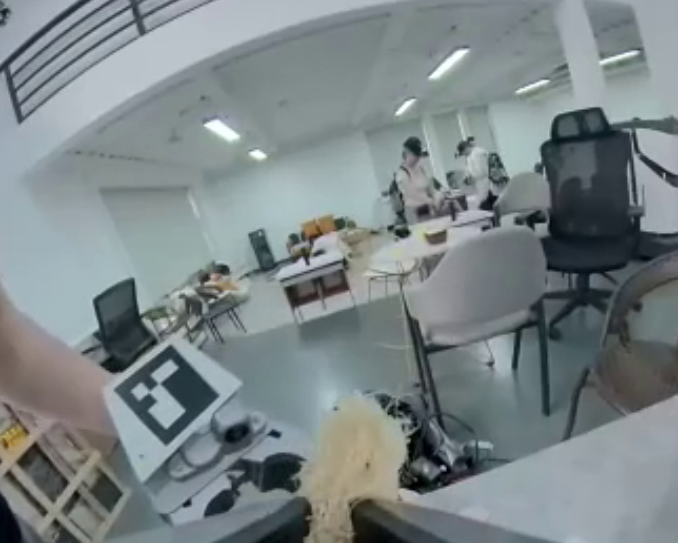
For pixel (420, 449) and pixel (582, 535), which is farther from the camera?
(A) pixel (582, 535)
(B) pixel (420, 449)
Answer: (B)
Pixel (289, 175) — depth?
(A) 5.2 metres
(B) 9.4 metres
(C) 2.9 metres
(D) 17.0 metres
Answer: (A)
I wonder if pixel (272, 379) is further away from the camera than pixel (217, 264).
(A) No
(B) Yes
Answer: (A)
